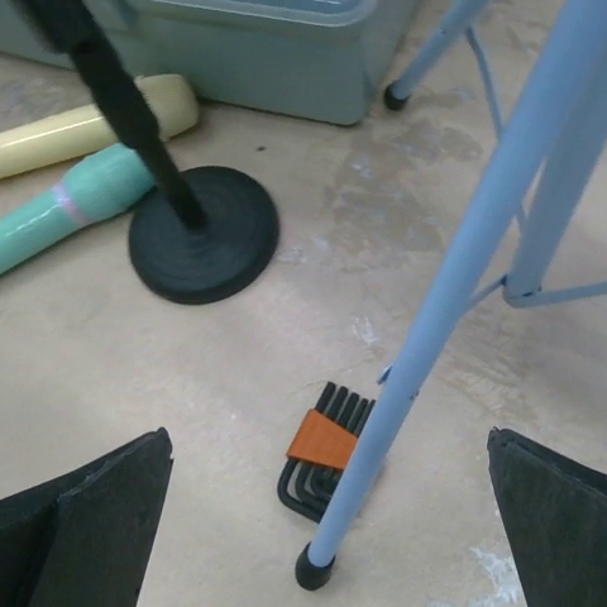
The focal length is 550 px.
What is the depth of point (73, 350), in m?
0.376
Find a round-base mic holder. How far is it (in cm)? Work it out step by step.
Position in the image: (195, 264)
Endpoints: (138, 276), (270, 195)
Size in pixels = sqrt((270 - 138)^2 + (276 - 195)^2) = 155 px
Physical size ≈ 10.8 cm
Distance from the camera = focal length * physical size / size in pixels = 550 * 10.8 / 155 = 38.3 cm
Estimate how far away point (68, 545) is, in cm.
8.9
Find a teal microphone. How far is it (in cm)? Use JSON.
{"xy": [105, 182], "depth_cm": 38.6}
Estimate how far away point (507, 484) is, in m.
0.131
